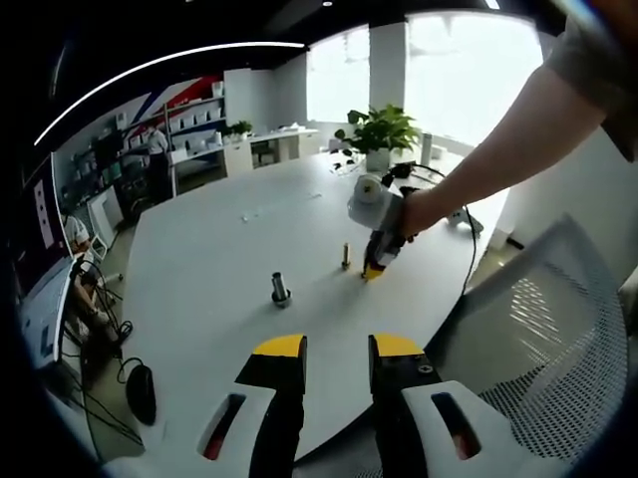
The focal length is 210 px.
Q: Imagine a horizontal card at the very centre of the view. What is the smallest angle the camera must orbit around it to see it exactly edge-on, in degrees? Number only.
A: 34
